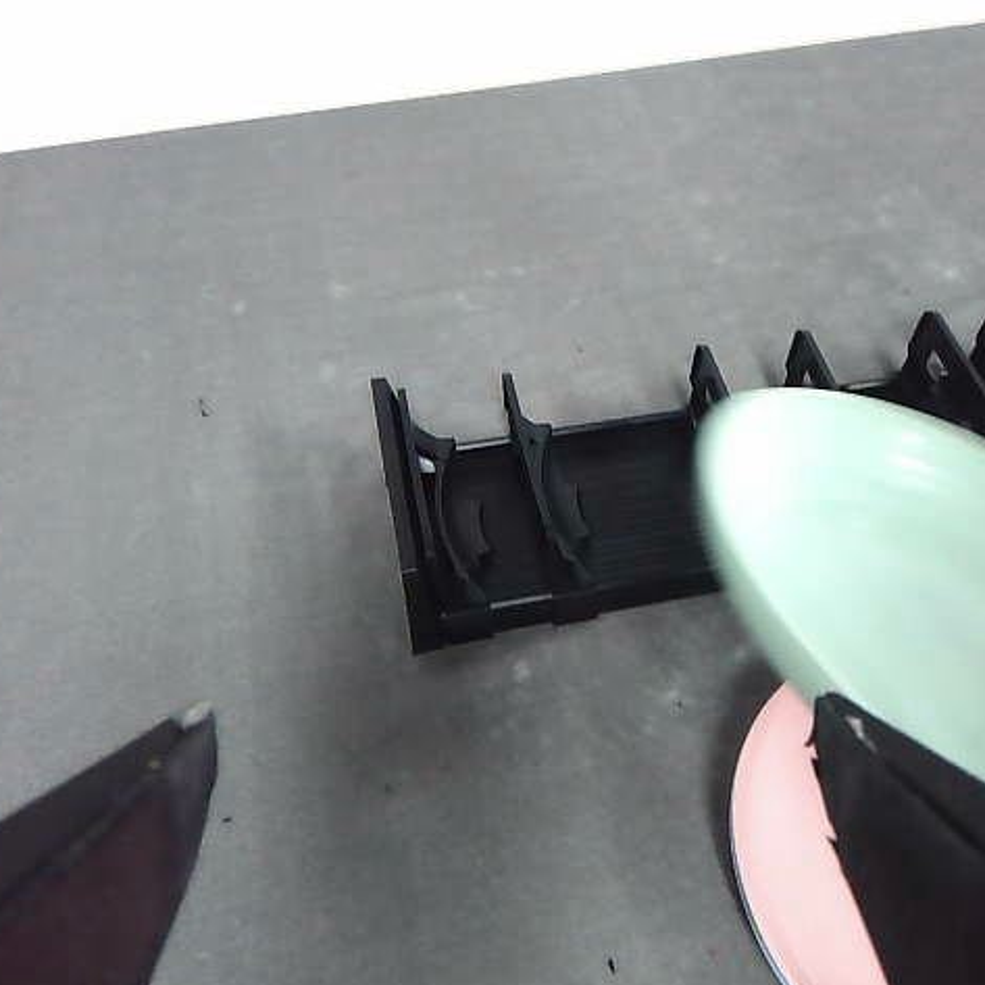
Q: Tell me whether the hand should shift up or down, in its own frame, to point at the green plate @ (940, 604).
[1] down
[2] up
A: [1]
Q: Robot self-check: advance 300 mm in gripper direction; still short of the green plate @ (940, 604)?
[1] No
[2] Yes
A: [1]
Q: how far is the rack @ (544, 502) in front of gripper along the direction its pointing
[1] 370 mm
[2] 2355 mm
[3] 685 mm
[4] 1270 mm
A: [1]
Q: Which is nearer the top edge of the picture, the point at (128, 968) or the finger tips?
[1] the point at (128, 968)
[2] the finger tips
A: [2]
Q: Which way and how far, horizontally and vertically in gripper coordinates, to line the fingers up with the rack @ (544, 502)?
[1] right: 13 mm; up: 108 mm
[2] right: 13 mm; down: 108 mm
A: [2]
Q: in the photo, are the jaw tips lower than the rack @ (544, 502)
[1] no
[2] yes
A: [2]
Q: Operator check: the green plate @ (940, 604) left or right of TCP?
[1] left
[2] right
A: [2]
